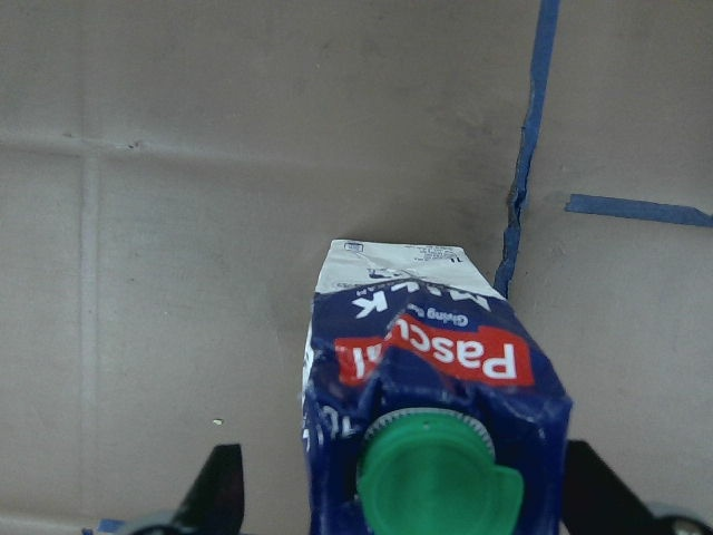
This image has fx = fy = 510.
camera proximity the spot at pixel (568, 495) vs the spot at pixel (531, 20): the spot at pixel (568, 495)
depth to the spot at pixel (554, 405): 118 millimetres
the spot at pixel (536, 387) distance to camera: 124 millimetres
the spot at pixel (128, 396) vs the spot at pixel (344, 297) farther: the spot at pixel (128, 396)
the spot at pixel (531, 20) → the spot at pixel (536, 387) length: 218 millimetres
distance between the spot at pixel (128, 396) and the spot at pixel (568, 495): 266 millimetres
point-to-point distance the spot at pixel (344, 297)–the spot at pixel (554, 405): 79 millimetres
